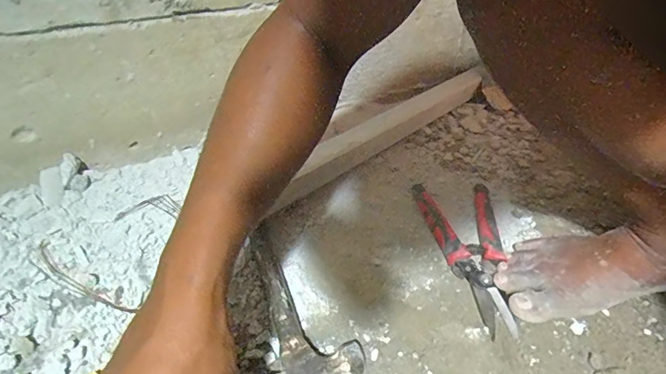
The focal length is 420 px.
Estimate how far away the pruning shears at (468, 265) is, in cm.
46.5
